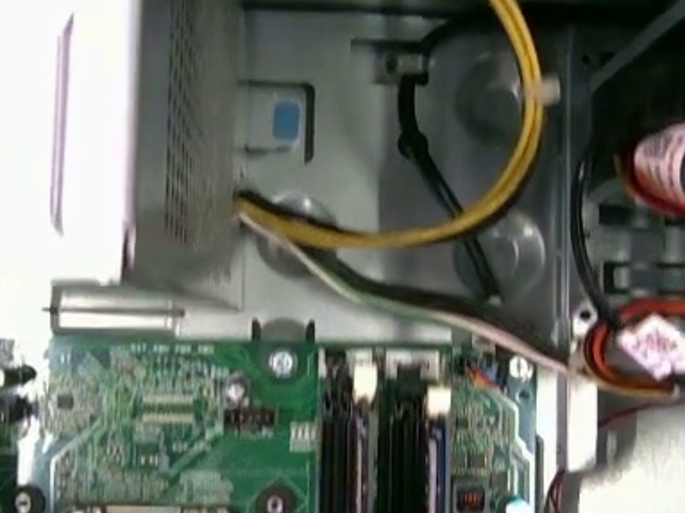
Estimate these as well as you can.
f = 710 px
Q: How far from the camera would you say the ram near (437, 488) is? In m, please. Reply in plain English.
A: The depth of the ram near (437, 488) is 0.19 m.
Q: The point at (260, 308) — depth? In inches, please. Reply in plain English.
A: The point at (260, 308) is at a depth of 9 in.
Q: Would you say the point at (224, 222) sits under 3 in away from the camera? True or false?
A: False.
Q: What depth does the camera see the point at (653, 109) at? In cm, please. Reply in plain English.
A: In this image, the depth of the point at (653, 109) is roughly 17 cm.
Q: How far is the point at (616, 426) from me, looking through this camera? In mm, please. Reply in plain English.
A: The camera sees the point at (616, 426) at a depth of 235 mm.
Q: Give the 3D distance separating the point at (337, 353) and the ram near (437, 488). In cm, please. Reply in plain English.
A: Between the point at (337, 353) and the ram near (437, 488), the distance is 5 cm.
